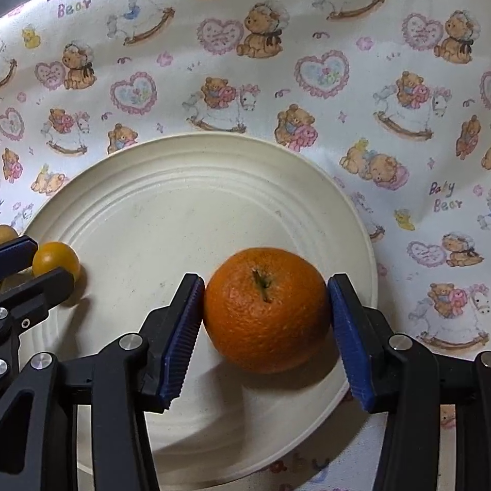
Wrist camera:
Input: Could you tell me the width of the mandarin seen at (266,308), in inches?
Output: Edge to edge, the mandarin seen at (266,308) spans 1.7 inches.
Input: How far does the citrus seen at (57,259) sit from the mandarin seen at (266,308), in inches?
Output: The segment joining the mandarin seen at (266,308) and the citrus seen at (57,259) has a length of 4.7 inches.
